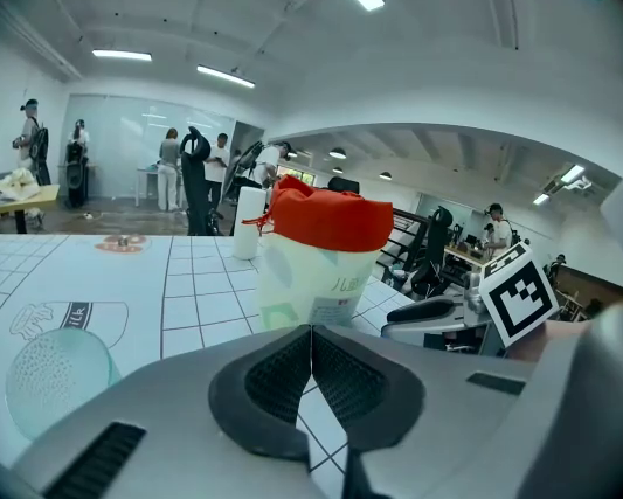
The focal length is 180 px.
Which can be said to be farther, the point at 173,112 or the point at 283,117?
the point at 283,117

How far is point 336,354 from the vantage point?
0.277 ft

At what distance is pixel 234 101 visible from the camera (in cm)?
332.2

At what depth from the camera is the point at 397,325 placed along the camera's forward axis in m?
0.195

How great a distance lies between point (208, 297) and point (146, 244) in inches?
10.31

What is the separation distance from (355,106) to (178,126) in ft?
12.564

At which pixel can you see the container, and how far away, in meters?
(315, 283), 0.210 meters

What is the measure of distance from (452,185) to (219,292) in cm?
543.6

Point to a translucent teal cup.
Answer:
(55,367)

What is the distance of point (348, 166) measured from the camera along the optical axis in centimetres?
490.7

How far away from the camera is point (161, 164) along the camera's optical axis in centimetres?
250.0

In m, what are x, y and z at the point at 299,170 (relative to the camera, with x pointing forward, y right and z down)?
(4.826, -0.337, -2.307)

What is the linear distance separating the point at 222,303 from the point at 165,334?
0.102 meters

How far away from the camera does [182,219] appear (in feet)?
8.869

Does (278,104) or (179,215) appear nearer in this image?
(179,215)

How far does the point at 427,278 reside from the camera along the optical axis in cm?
140.7

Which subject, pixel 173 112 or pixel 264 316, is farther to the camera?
pixel 173 112

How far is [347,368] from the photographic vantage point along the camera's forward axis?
73 millimetres

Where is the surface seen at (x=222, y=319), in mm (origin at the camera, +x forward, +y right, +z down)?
(236, -130, 104)
